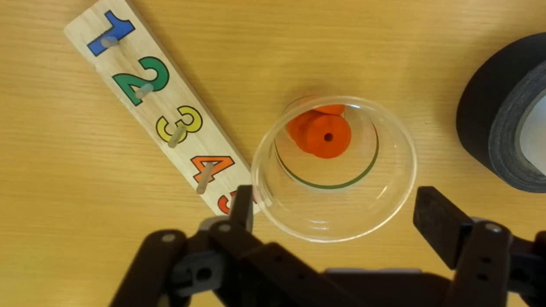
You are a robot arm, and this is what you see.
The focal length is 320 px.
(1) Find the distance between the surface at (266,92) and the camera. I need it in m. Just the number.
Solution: 0.271
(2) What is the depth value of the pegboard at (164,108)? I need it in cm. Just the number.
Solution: 26.3
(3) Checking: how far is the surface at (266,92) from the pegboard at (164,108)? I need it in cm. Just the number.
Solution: 8.4
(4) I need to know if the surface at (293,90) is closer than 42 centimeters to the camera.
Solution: yes
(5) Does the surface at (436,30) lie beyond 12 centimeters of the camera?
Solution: yes
